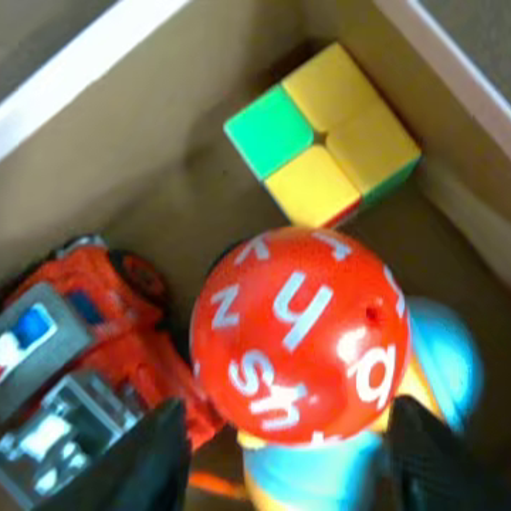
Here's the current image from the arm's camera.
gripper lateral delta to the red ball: right: 0.3 cm
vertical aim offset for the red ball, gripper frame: up: 0.7 cm
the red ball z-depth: 11.0 cm
